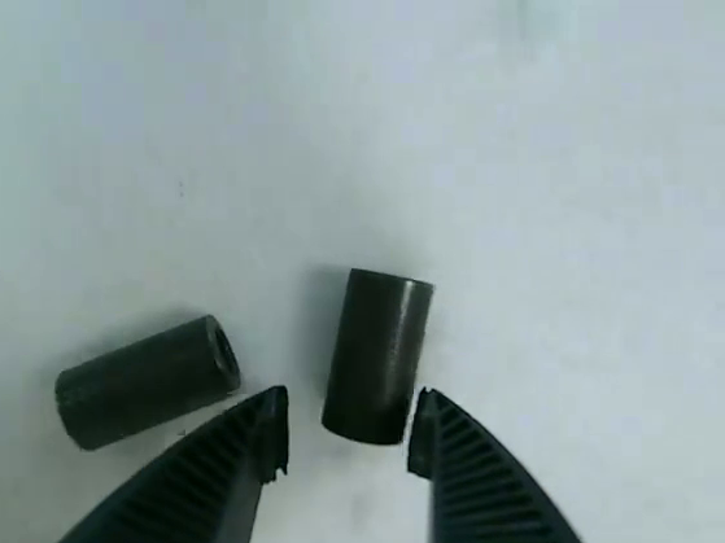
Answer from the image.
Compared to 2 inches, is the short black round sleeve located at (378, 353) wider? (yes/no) No
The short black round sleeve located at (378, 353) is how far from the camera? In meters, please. Approx. 0.13 meters
